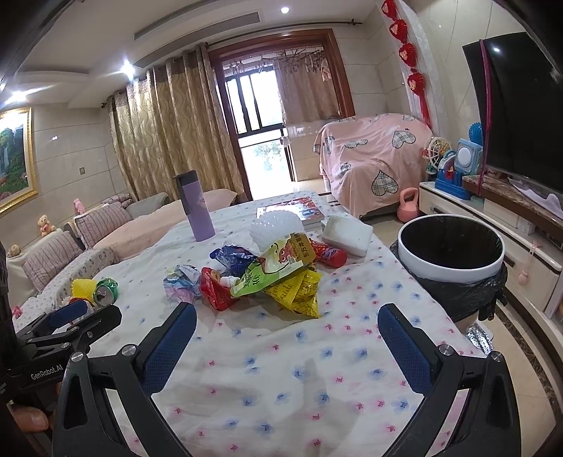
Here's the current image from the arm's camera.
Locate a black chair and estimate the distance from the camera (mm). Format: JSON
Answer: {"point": null, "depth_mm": null}
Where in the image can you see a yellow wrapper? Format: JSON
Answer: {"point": [297, 293]}
